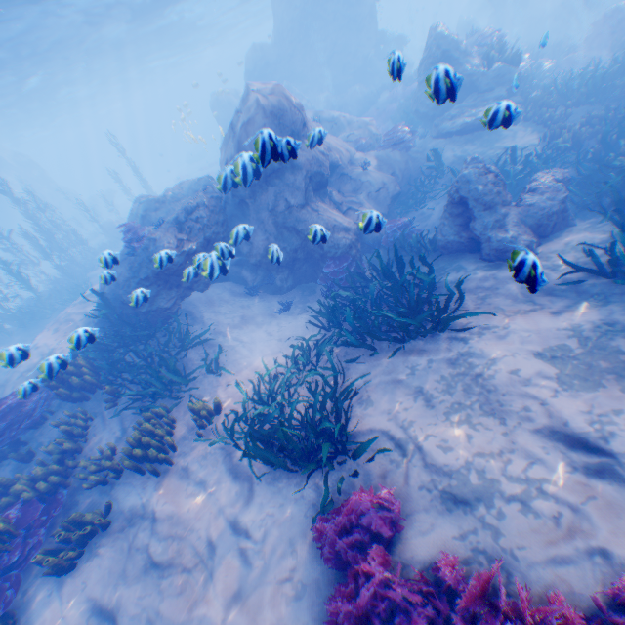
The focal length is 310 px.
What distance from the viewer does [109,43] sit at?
85.3 feet

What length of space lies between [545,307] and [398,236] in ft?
18.0

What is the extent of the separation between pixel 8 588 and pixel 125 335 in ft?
18.1

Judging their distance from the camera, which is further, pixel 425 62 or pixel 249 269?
pixel 425 62

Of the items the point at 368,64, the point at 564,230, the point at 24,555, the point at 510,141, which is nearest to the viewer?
the point at 24,555

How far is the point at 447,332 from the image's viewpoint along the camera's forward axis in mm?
6621

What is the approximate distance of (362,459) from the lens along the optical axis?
552 centimetres

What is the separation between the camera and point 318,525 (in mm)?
4590

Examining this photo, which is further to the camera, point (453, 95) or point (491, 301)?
point (491, 301)

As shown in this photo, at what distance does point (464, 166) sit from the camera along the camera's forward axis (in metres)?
8.28

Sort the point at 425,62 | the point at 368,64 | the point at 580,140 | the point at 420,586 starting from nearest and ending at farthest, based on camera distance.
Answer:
the point at 420,586, the point at 580,140, the point at 425,62, the point at 368,64

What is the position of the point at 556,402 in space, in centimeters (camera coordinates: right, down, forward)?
(362, 134, 464)

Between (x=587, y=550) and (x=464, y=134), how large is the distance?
563 inches

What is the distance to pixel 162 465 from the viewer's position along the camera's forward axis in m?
6.94

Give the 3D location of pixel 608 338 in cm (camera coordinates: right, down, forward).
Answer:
(477, 42, 503)

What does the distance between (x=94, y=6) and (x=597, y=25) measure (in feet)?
91.9

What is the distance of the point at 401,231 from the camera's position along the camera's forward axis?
34.9ft

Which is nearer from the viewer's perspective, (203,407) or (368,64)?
(203,407)

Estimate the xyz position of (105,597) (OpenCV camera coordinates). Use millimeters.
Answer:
(-3573, 4925, 5406)

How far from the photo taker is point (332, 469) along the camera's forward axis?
17.6ft

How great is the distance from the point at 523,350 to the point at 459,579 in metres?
3.71

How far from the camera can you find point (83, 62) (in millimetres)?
27266

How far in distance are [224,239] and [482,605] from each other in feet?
31.3
